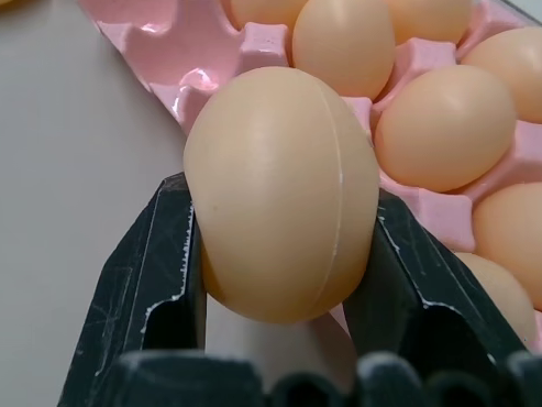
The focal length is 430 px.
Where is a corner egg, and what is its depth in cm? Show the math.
Location: (344, 37)
Endpoints: (302, 10), (393, 65)
Apparent size = sqrt((393 - 302)^2 + (65 - 10)^2) = 106 px
True size: about 4.2 cm
Depth = focal length * true size / apparent size = 430 * 4.2 / 106 = 17.0 cm
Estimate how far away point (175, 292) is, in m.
0.06
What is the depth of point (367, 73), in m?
0.16
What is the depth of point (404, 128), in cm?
14.8
